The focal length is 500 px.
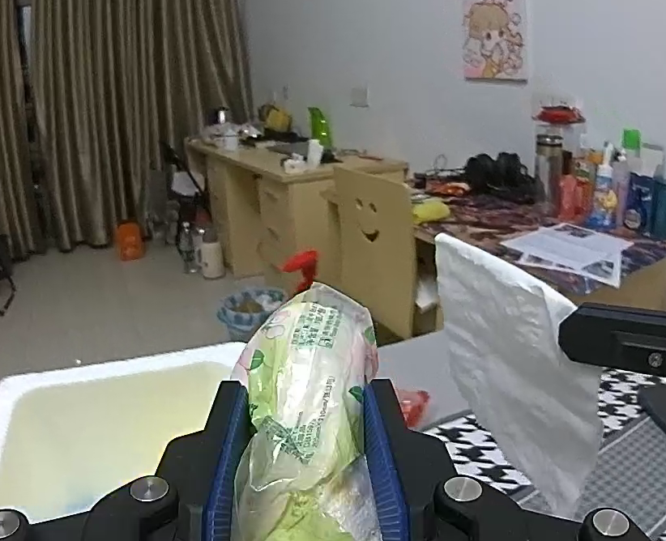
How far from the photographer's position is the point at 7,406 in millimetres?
246

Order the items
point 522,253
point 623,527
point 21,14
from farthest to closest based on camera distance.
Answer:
point 21,14 > point 522,253 > point 623,527

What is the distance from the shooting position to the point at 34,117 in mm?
3072

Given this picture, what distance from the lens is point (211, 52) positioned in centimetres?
347.3

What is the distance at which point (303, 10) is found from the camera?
2650 mm

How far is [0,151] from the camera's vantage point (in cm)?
293.1

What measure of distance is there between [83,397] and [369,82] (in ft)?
7.20

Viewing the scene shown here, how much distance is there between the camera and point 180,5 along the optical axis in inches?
127.60

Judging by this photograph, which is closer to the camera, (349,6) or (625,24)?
(625,24)

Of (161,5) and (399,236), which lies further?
(161,5)

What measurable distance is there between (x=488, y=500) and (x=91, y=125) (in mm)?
3751

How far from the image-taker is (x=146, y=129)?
3427 mm

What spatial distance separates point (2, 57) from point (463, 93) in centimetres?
312.2

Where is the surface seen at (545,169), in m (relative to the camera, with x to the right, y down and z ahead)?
(0.573, -0.267, 1.237)

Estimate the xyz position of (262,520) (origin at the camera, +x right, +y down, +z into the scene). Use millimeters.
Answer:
(-13, 50, 91)

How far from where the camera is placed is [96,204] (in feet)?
11.01

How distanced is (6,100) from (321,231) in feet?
8.73

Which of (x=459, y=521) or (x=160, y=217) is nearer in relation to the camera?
(x=459, y=521)

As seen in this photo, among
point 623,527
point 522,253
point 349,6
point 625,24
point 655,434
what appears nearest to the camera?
point 623,527

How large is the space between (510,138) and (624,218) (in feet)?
1.79

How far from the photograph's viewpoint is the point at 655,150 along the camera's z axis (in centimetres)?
108.3

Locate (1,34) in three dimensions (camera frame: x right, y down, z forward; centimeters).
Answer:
(-233.2, -168.5, 267.4)

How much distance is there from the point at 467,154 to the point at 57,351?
195.2 cm
